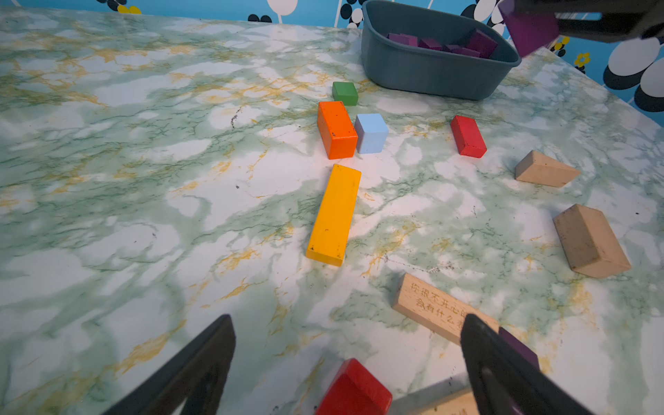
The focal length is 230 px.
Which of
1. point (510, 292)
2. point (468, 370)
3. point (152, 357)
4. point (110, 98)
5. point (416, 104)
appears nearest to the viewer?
point (468, 370)

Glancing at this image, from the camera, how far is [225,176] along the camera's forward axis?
225mm

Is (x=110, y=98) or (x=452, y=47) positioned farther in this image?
(x=452, y=47)

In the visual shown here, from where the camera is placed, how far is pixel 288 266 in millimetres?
187

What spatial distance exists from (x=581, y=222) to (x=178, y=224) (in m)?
0.377

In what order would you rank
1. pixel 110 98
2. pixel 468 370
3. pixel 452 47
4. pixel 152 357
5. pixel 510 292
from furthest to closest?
1. pixel 452 47
2. pixel 110 98
3. pixel 510 292
4. pixel 152 357
5. pixel 468 370

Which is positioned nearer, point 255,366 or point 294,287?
point 255,366

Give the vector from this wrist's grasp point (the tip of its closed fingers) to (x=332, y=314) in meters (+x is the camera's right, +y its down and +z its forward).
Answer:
(-0.008, 0.033, 0.078)

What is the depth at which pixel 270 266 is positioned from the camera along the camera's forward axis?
18.5 cm

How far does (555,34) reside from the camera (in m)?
0.189

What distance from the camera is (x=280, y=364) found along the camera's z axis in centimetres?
15.2

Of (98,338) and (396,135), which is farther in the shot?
(396,135)

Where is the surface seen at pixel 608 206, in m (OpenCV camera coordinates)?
(0.337, 0.015, 0.295)

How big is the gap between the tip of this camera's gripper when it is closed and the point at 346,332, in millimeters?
84

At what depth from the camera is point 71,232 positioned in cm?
17.4

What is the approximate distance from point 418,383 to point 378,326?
4.0cm

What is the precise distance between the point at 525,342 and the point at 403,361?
103 millimetres

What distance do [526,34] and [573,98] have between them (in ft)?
1.373

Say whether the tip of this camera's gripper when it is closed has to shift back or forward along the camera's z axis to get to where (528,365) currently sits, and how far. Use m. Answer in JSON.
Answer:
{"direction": "back", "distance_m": 0.026}

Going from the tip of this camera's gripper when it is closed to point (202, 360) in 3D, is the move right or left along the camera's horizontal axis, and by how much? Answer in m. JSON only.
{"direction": "left", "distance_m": 0.047}

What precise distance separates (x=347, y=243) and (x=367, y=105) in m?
0.205

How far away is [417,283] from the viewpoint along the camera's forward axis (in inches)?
7.13

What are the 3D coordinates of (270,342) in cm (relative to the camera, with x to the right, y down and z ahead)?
(-4.9, 9.4, 15.7)

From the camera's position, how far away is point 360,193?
24.1 cm

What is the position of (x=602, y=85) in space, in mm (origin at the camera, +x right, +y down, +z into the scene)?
(658, -257, 586)

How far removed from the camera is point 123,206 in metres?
0.192

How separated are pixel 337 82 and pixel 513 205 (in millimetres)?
265
